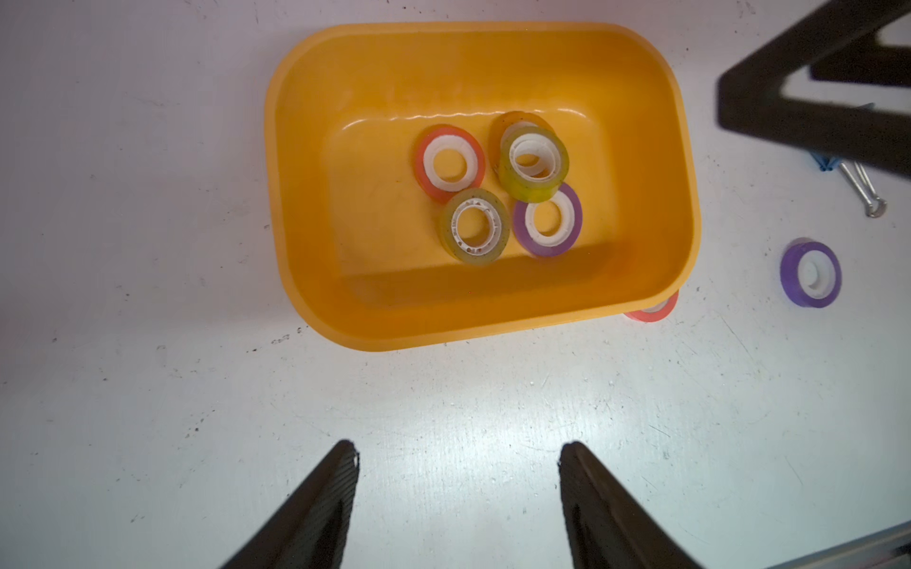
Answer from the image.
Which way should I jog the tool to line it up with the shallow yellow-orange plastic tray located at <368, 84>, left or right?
I'm going with left.
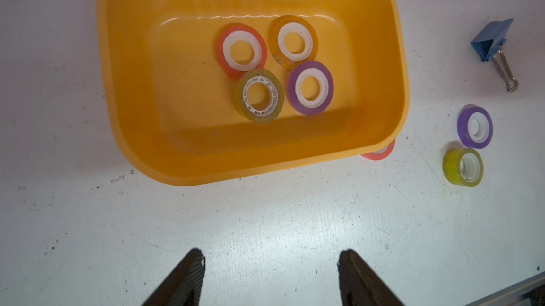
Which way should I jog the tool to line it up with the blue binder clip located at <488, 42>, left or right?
I'm going with right.
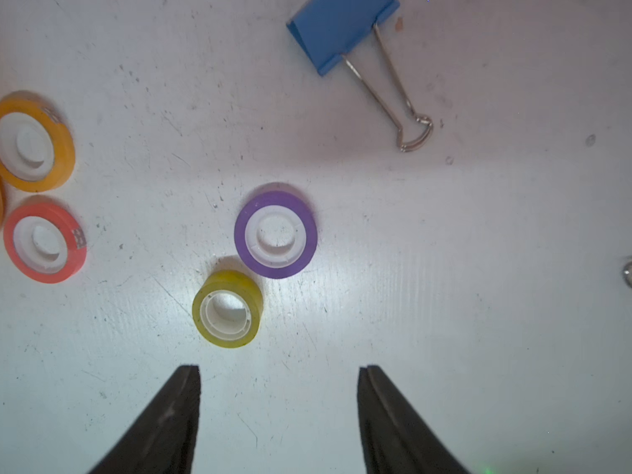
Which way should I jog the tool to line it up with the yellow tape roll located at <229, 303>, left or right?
I'm going with left.
